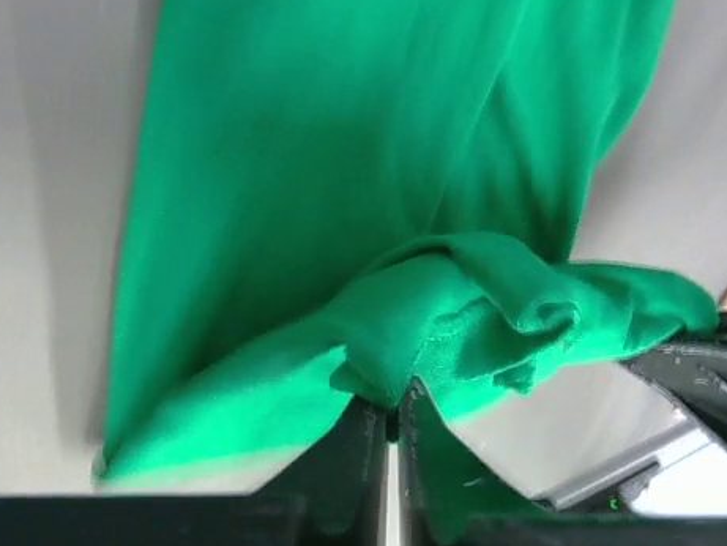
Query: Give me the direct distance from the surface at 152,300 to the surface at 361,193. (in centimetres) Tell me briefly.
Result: 7.3 cm
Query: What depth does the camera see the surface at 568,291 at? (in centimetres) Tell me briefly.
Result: The depth is 16.9 cm.
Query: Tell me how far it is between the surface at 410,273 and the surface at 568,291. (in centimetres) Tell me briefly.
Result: That's roughly 4.4 cm.
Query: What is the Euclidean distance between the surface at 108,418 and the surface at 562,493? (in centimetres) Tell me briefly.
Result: Best guess: 46.9 cm.
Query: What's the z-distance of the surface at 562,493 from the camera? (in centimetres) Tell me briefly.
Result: About 55.1 cm from the camera.
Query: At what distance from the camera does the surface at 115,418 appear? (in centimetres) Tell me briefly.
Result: Looks like 19.9 cm.
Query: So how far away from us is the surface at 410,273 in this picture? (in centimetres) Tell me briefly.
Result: It's about 17.5 cm away.
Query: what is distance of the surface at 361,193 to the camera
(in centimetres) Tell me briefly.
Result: That's 20.2 cm.
